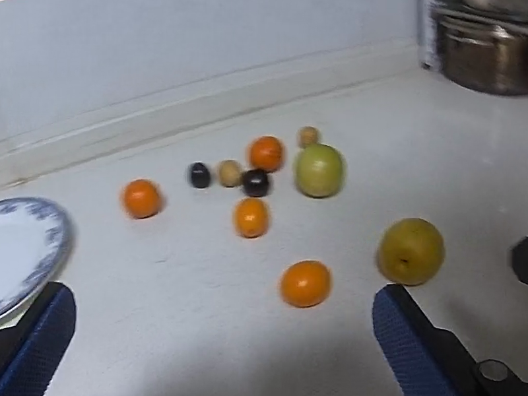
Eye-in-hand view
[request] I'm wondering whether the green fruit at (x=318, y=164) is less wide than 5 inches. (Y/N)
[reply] Y
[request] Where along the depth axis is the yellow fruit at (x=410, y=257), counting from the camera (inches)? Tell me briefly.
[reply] About 10.0 inches from the camera.
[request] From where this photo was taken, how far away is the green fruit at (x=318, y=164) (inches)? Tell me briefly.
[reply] The depth is 14.7 inches.
